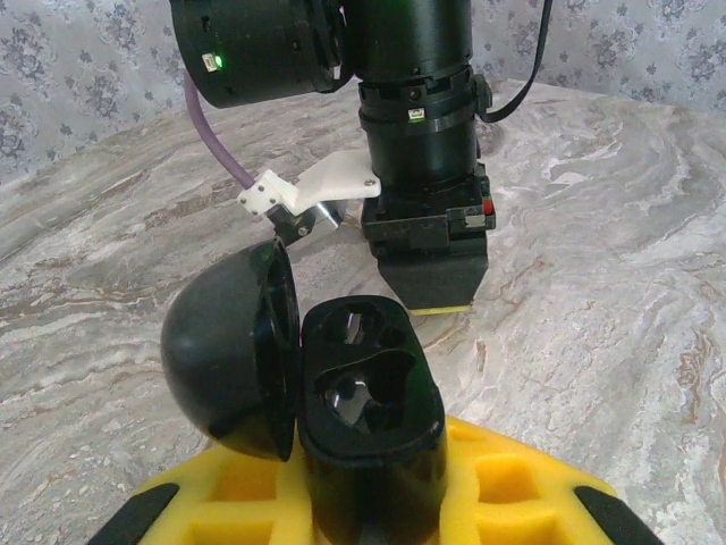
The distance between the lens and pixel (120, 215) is 40.9 centimeters.
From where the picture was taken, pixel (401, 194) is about 23.2 centimeters away.
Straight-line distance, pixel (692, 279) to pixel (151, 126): 58.6 centimeters.
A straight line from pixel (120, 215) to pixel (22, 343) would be 14.9 centimeters long.
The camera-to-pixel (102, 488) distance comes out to 22.7 centimeters.
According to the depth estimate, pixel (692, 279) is 31.9 centimeters from the camera.
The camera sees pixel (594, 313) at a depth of 30.0 centimeters.
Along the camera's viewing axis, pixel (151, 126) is 55.0 centimeters out.
